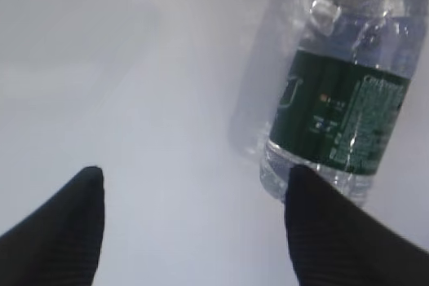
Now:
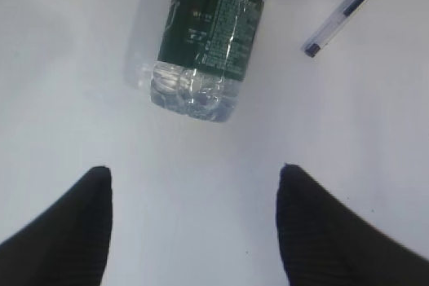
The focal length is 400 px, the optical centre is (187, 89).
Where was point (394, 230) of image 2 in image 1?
out of view
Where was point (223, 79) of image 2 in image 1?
[353, 176]
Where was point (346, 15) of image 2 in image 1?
out of view
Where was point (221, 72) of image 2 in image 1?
[352, 169]
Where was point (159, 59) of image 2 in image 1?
[272, 138]
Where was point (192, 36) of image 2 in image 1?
[318, 125]
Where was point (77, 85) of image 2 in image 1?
[178, 148]
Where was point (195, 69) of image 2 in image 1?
[319, 163]
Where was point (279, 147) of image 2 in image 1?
[410, 232]
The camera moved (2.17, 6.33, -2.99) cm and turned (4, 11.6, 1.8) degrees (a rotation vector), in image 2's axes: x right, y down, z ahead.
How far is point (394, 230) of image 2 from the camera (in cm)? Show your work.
Same point in image 1: out of view, so can't triangulate
Depth by eye ~ 31.8 cm
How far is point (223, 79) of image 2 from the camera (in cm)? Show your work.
Same point in image 1: (353, 176)
Lens distortion: small
Without the rotation = (353, 176) rotated by (-4, -11.6, -1.8) degrees = (269, 196)
Disparity in y = 196 - 79 = 117 px
Pixels from centre = 196 - 89 = 107 px
Depth = (focal length * move down - pixels from centre * move ahead) / disparity = (400 * 6.33 - 107 * (-2.99)) / 117 = (2532 - (-319.93)) / 117 = 2851.93 / 117 = 24.4 cm
